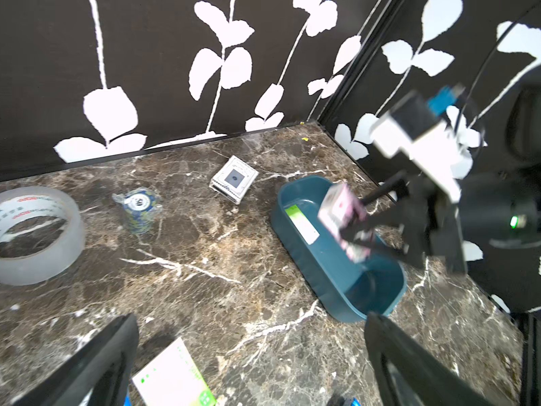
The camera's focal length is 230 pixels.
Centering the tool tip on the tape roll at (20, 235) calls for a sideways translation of twelve inches left.
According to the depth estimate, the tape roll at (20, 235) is eleven inches from the camera.
